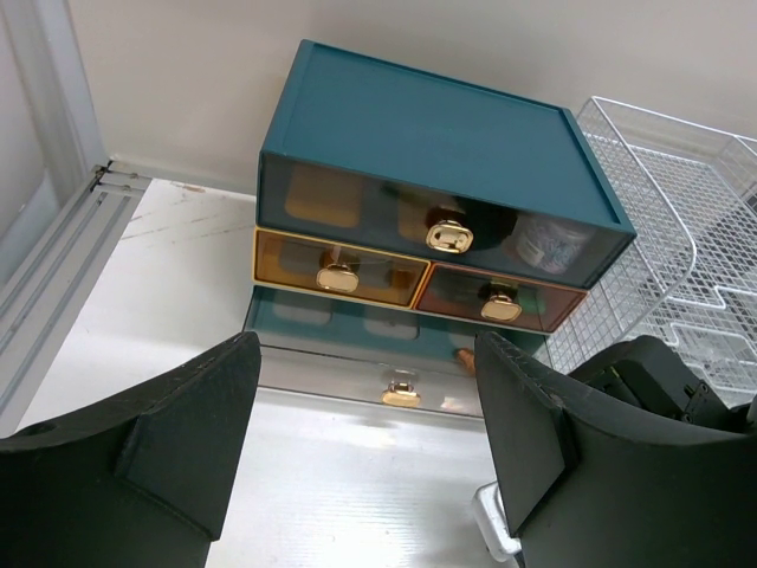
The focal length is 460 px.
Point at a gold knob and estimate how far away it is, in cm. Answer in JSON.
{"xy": [447, 236], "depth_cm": 39.4}
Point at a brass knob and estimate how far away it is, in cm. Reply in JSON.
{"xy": [337, 277], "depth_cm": 43.3}
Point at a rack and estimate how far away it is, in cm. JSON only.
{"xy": [681, 174], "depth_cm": 64.2}
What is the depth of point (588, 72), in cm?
57.0
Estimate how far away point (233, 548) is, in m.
0.372
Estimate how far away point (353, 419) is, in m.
0.473
